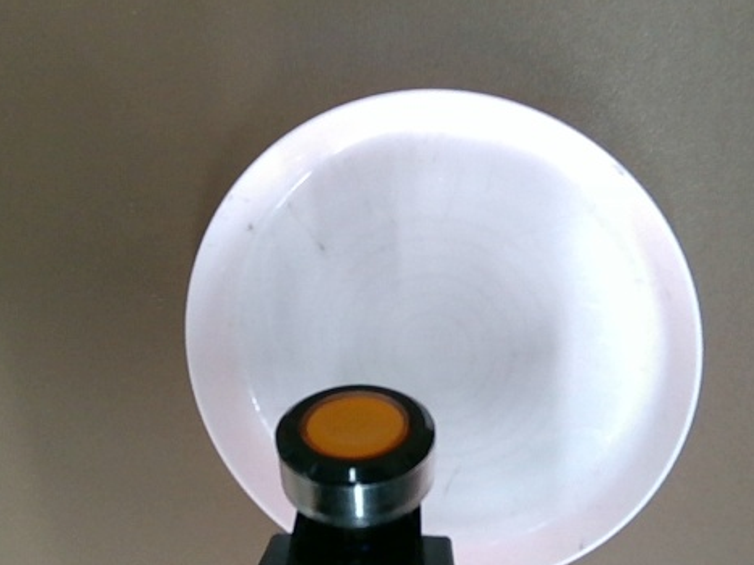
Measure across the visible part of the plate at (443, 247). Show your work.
Actual size ≈ 18.3 cm
Edge pixels: (199, 248), (693, 411)
Size in pixels = √((693 − 199)² + (411 − 248)²) = 520 px
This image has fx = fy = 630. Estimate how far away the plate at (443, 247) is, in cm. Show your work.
Depth = focal length × actual size / size in pixels = 630 × 18.3 / 520 = 22.2 cm
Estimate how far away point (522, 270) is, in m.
0.221
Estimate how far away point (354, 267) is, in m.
0.233
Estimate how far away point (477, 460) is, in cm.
24.5
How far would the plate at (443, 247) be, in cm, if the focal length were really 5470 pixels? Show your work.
Depth = focal length × actual size / size in pixels = 5470 × 18.3 / 520 = 192.5 cm
